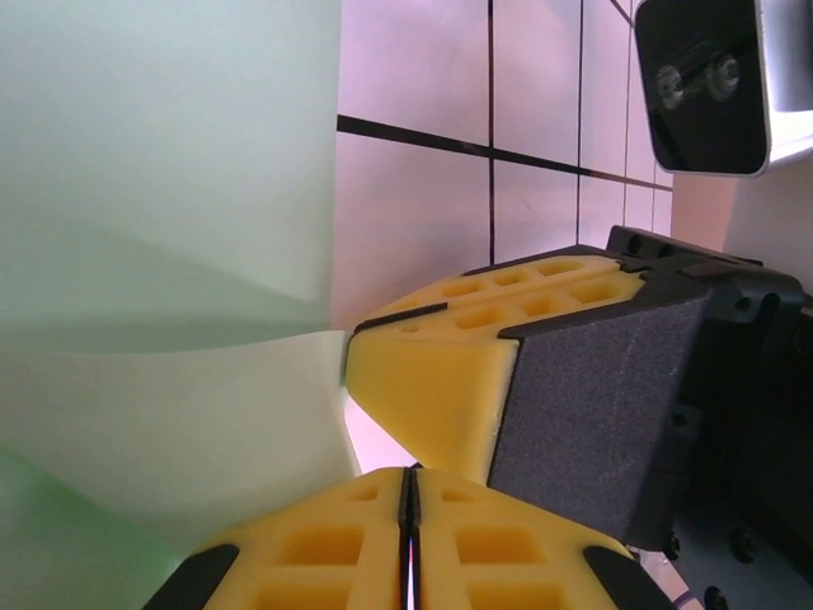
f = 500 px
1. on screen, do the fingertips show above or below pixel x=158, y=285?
below
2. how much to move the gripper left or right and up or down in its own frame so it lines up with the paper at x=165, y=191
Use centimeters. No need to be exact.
left: 4 centimeters / up: 5 centimeters
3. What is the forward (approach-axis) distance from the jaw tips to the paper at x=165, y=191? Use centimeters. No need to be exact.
2 centimeters
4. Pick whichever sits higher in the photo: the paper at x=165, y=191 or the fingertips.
the paper at x=165, y=191
